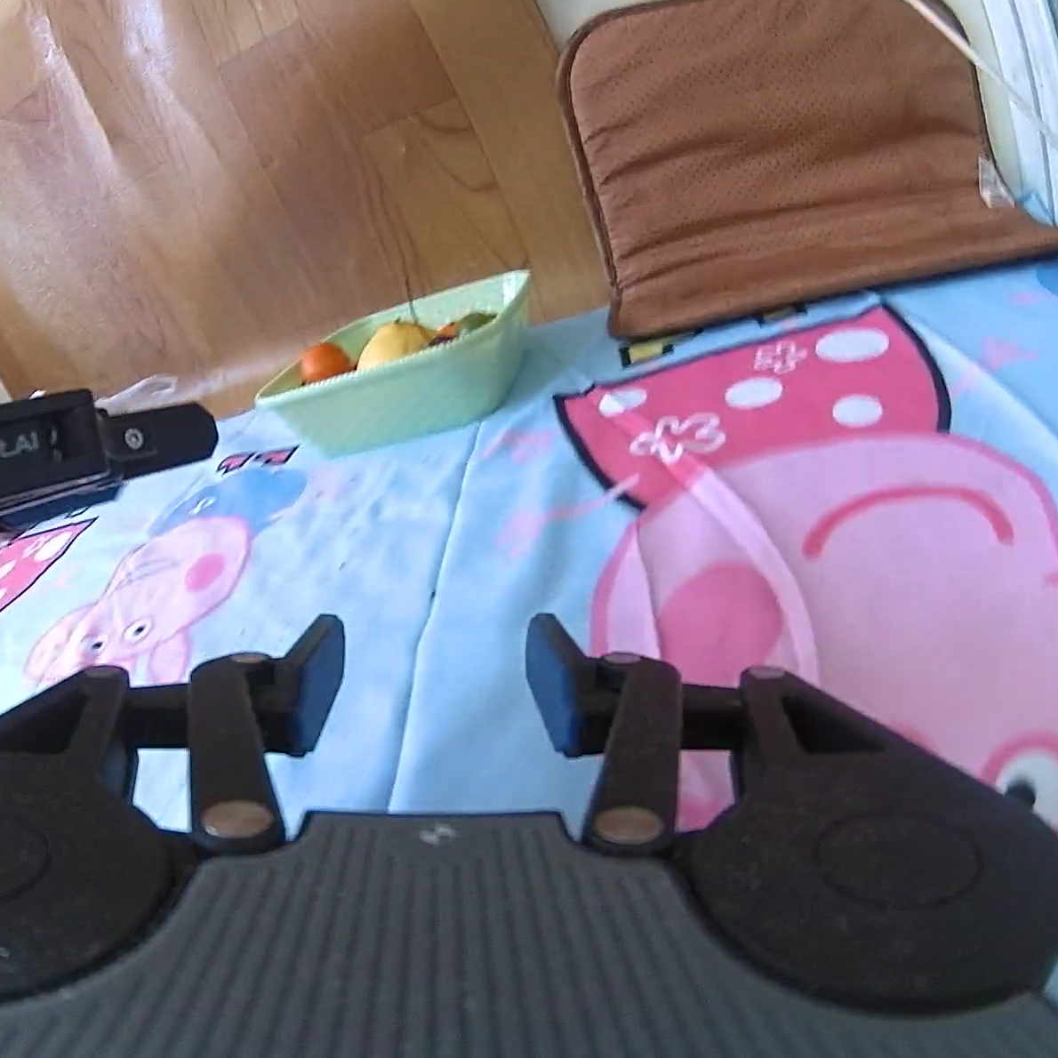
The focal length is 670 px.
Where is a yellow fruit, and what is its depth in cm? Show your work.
Location: (401, 337)
Opposite edges: (361, 353), (424, 329)
Apparent size = sqrt((424 - 361)^2 + (353 - 329)^2) = 67 px
Real size ≈ 4.2 cm
Depth = focal length * real size / apparent size = 670 * 4.2 / 67 = 42.0 cm
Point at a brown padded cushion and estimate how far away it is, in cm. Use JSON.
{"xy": [776, 145], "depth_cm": 42.6}
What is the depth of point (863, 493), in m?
0.202
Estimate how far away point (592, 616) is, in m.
0.215
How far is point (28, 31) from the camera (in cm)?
47.7
